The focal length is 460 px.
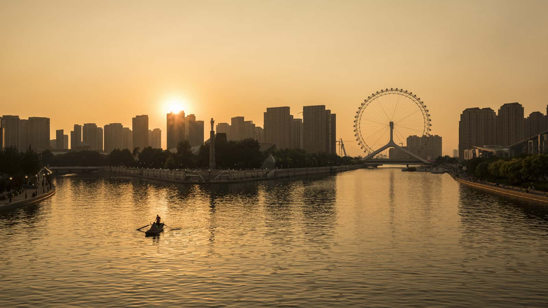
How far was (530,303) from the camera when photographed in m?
22.2

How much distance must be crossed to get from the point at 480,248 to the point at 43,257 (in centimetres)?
3183

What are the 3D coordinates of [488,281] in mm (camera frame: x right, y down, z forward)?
(12180, 7234, 26031)

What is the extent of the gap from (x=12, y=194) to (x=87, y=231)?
2976 cm

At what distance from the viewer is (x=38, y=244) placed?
36375 millimetres

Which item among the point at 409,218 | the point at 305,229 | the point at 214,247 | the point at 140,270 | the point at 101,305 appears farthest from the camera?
the point at 409,218

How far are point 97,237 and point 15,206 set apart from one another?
85.3 ft

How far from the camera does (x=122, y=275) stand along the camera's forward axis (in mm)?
27312

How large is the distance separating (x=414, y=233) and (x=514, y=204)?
3224 cm

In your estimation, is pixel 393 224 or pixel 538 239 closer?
pixel 538 239

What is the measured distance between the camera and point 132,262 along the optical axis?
30.6m

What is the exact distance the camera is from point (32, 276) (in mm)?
27078

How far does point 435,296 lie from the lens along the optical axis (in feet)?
76.0

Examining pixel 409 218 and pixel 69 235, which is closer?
pixel 69 235

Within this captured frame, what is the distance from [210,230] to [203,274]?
53.6 feet

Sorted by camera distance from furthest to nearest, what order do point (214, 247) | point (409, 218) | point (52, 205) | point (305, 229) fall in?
point (52, 205)
point (409, 218)
point (305, 229)
point (214, 247)

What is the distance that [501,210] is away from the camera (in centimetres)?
5866

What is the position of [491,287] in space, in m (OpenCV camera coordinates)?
(11.78, 7.25, 24.81)

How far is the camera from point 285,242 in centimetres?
3759

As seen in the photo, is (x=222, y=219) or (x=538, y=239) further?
(x=222, y=219)

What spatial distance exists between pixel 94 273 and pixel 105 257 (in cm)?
444

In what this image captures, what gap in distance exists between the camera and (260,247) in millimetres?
35531

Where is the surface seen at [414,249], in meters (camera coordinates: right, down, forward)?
(10.58, 7.25, 34.53)
